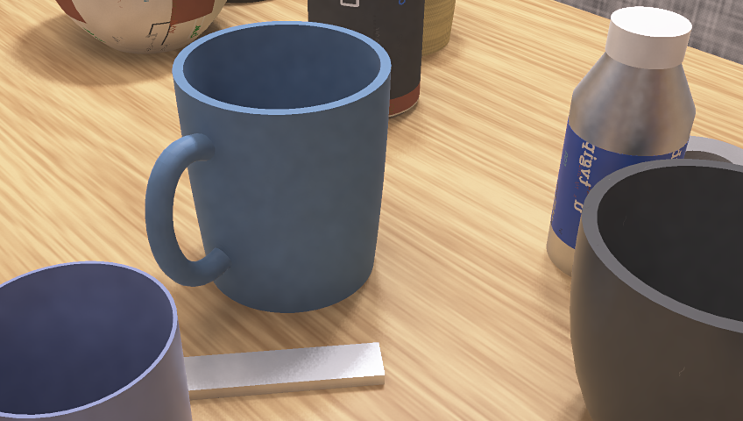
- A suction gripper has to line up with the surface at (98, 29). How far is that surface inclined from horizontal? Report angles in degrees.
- 57°
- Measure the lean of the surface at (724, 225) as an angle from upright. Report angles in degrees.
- 3°
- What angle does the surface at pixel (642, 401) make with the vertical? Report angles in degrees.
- 9°
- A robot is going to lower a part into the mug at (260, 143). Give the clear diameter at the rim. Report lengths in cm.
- 7.6 cm
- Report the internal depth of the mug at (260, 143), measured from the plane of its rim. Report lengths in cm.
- 9.3 cm
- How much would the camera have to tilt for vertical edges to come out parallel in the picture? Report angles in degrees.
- 35°
